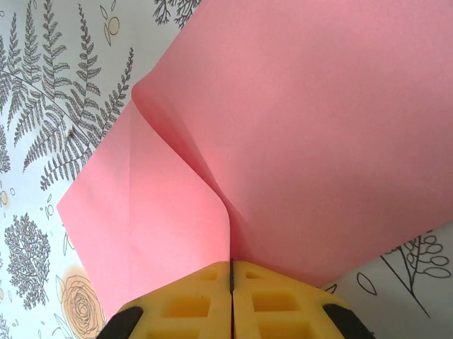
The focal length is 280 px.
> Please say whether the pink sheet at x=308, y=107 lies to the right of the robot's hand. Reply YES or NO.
YES.
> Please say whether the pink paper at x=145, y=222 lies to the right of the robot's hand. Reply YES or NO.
NO.
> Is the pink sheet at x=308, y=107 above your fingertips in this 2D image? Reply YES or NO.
YES.
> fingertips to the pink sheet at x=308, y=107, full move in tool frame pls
Right 2.2 cm, up 5.4 cm and forward 0.9 cm.
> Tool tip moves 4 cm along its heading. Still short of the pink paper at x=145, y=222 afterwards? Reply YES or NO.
NO.
